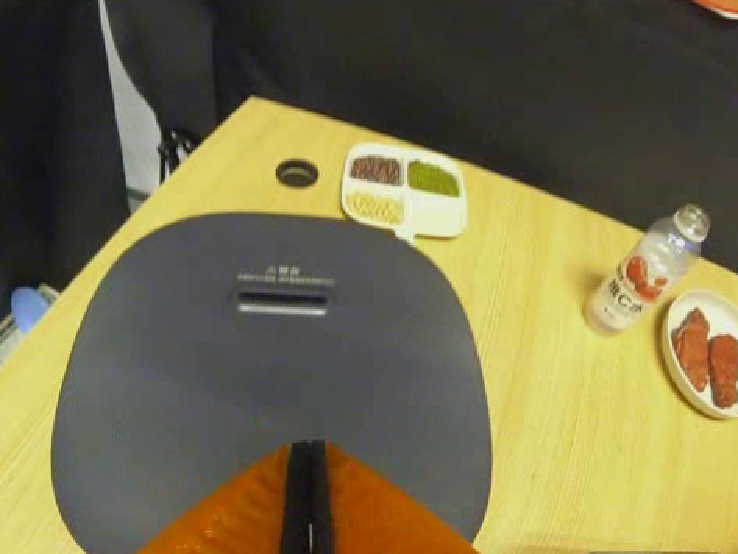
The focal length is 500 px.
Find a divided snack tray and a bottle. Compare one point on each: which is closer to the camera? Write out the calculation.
Divided snack tray: pixel (400, 183), depth ≈ 64.6 cm
Bottle: pixel (649, 272), depth ≈ 41.8 cm
Comparison: 41.8 < 64.6
Closer to the camera: bottle
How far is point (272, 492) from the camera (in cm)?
11.1
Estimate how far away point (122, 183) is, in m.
1.386
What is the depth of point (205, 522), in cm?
9.5
